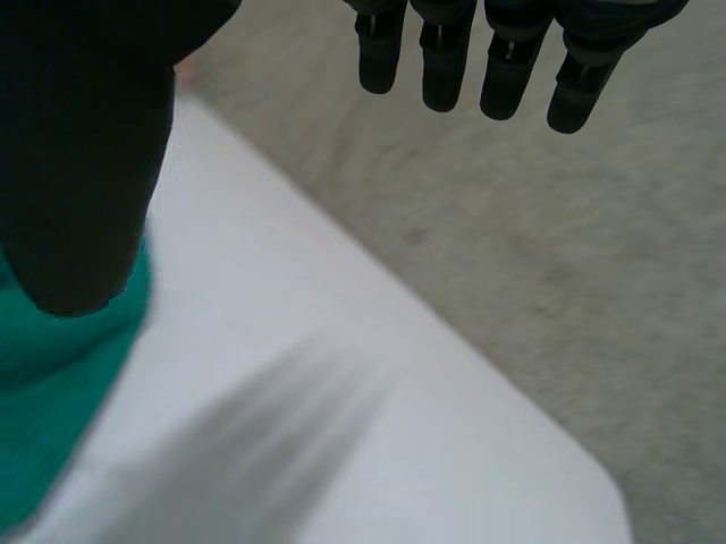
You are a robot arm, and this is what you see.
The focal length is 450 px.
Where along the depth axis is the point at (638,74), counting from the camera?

It's 526 mm away.

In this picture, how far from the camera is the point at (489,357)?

It's about 662 mm away.

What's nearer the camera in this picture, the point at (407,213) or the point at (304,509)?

The point at (304,509), by the look of it.

